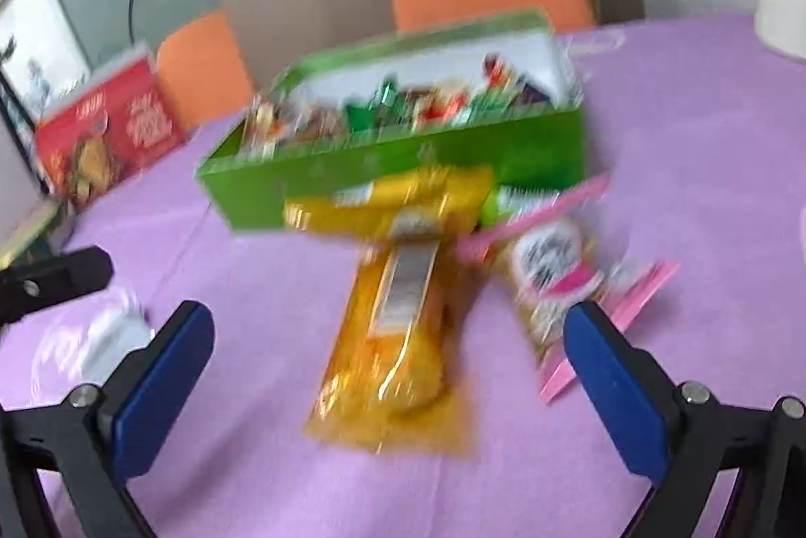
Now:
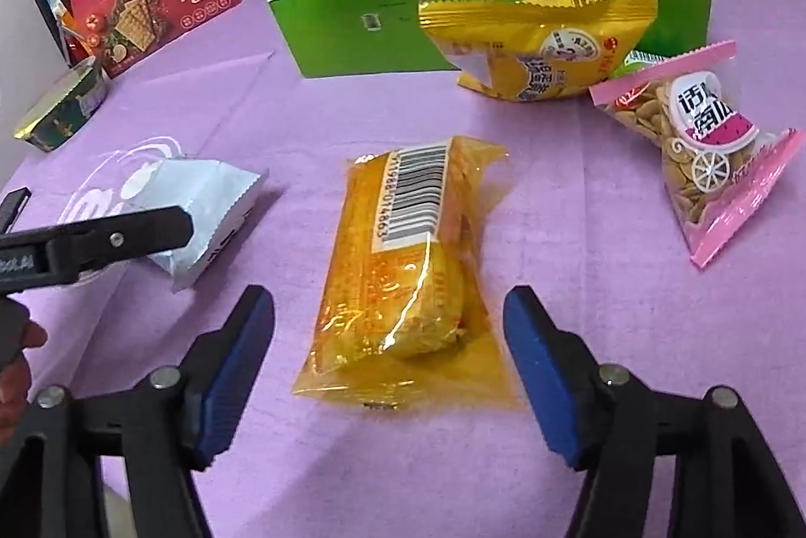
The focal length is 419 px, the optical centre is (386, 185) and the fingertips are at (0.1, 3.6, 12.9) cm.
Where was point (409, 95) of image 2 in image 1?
[319, 257]
